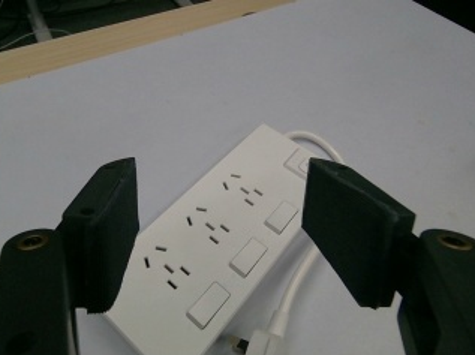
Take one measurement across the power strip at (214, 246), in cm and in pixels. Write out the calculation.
Real size ~ 8.5 cm
Edges: (167, 209), (259, 281)
Size in pixels = sqrt((259 - 167)**2 + (281 - 209)**2) = 117 px
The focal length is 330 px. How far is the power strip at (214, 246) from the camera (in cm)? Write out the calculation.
Depth = focal length * real size / size in pixels = 330 * 8.5 / 117 = 24.0 cm
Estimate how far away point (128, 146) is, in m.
0.314
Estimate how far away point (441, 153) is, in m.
0.336
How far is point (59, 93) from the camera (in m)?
0.351
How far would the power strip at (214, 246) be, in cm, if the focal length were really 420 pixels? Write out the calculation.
Depth = focal length * real size / size in pixels = 420 * 8.5 / 117 = 30.5 cm
